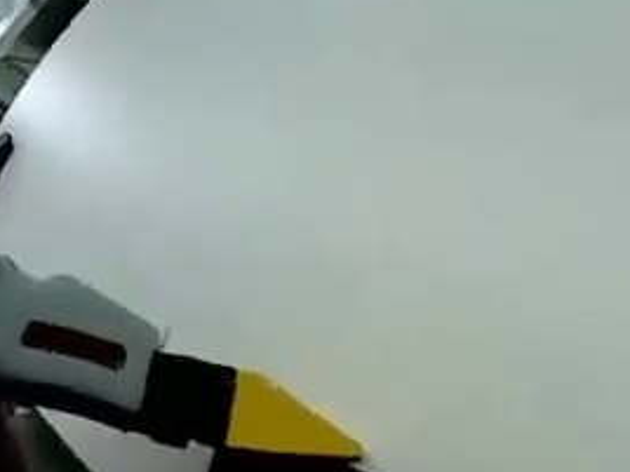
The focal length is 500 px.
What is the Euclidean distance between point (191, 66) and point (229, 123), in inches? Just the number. 3.9
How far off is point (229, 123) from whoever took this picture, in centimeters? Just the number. 27.3
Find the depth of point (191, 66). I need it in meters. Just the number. 0.340
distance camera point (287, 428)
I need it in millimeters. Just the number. 120
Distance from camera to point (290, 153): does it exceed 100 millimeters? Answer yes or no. yes
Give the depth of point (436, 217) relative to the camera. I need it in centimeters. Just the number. 17.5
